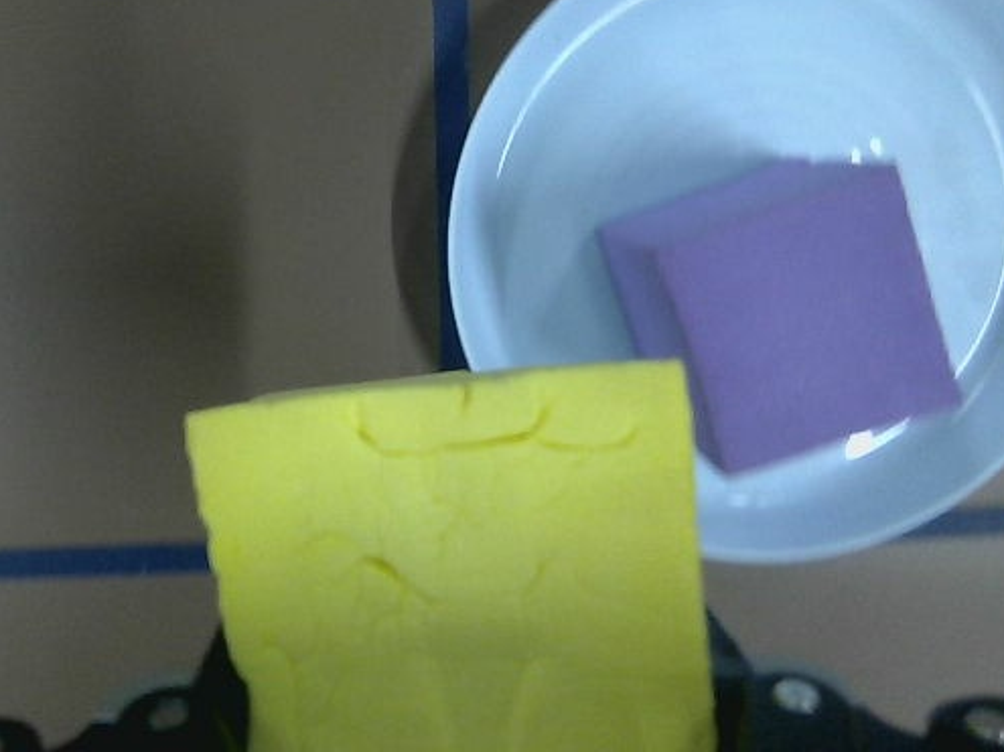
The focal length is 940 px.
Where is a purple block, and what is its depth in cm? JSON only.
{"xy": [790, 309], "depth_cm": 23.2}
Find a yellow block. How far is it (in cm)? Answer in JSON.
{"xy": [457, 548], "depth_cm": 11.0}
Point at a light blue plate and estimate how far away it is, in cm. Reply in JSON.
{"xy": [658, 104], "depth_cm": 26.7}
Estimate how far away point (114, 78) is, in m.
0.27
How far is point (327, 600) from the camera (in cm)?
11.4
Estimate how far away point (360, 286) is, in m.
0.28
